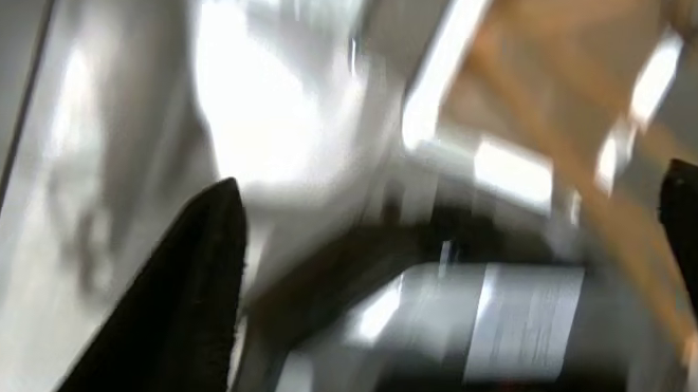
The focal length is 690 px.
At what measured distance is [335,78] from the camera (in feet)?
2.71

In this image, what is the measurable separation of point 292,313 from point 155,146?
0.30m

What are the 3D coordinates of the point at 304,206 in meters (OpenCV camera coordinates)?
(-0.055, 0.014, 0.869)

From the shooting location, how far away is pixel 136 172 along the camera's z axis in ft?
2.78

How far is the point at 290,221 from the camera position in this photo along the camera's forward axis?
859 millimetres

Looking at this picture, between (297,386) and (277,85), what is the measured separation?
1.159ft

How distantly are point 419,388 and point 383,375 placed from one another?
1.52 inches

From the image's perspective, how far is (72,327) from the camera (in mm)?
884

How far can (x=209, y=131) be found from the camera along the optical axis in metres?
0.84

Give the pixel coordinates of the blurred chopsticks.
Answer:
(611, 213)

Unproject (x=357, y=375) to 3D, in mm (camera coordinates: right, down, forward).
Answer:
(9, 175, 662)

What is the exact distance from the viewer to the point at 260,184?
854mm

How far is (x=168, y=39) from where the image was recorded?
0.80 m

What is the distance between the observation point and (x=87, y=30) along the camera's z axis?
0.78 metres

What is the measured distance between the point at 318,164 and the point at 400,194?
109 mm
